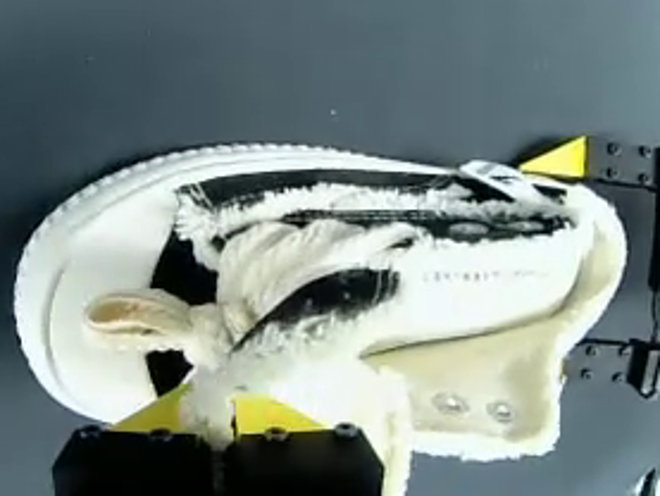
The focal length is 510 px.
When you look at this photo, can you tell me which of the two, point (353,70) or point (65,108), is positioned farther away from the camera that took it? point (353,70)
What's the depth to point (13,184) (millimeters)? 159
How far off is point (158,75) from whoever took this picture (millimeters)? 174
How distant is point (458,468) from point (158,75) (millimeters)? 259
Compare point (134,101) with point (458,468): which one is closer to the camera? point (134,101)
distance point (134,101) and point (325,134)
Give it in millimeters. 78
How far into the scene is point (325,134), counting from the camera (millimeters)? 203
